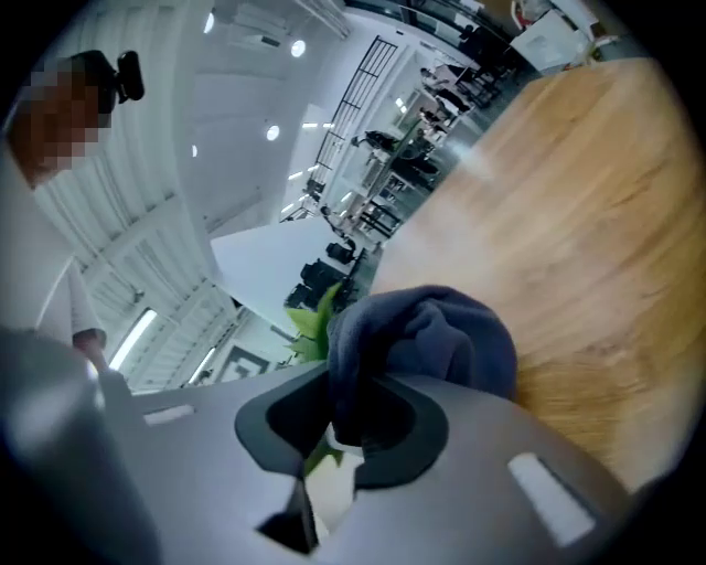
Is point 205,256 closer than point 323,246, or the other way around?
point 205,256

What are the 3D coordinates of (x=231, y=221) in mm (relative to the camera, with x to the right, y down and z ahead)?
(-5419, -2580, 6525)

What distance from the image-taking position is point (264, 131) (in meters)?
4.65

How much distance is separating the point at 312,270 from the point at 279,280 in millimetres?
814

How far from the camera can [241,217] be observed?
7.04 m

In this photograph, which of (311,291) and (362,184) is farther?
(362,184)

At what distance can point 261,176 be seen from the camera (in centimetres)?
638.6

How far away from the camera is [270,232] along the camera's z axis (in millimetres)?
4490

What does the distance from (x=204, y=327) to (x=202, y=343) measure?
1.670ft

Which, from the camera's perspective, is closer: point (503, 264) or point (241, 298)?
point (503, 264)

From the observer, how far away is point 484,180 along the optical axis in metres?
0.31

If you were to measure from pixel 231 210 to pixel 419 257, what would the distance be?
8333 mm

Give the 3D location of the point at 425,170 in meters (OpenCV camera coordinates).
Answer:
(1.338, -1.876, 2.482)

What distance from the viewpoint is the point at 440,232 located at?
41.2 centimetres

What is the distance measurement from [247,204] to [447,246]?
9.00 meters

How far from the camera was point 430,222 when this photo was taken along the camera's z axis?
518 millimetres

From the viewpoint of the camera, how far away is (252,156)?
509.4 centimetres

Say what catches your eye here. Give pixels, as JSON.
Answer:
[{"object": "round ceiling lamps", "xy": [297, 48]}, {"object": "dark blue cloth", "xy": [425, 342]}]
